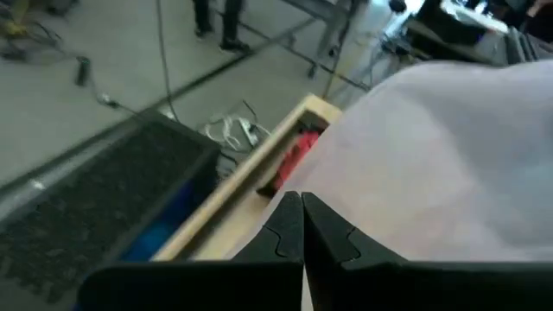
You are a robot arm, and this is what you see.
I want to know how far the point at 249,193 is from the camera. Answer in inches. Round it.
Approximately 21 inches.

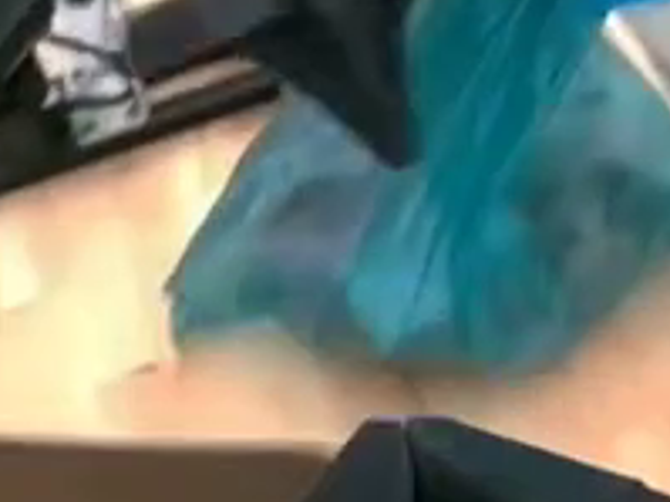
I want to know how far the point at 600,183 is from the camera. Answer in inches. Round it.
Approximately 23 inches.

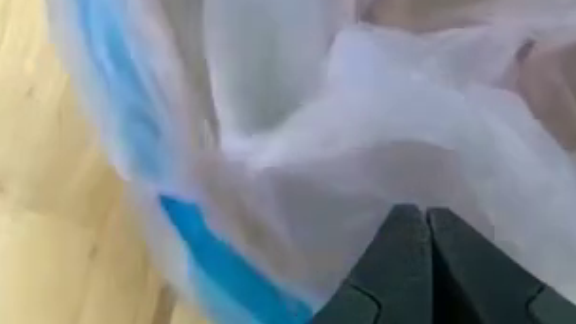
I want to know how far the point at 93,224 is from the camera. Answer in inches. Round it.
Approximately 14 inches.

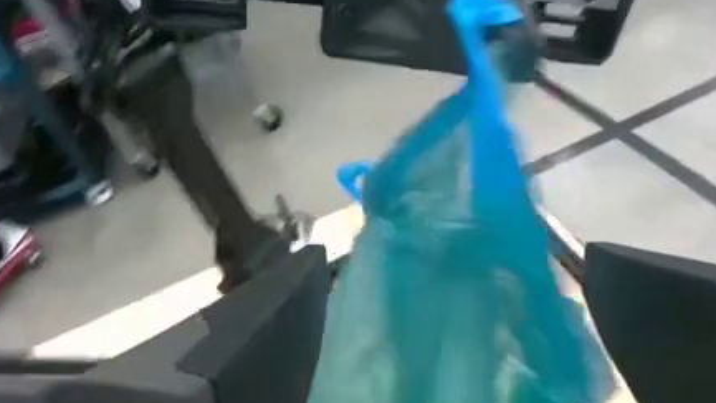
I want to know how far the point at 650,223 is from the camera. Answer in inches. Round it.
Approximately 65 inches.

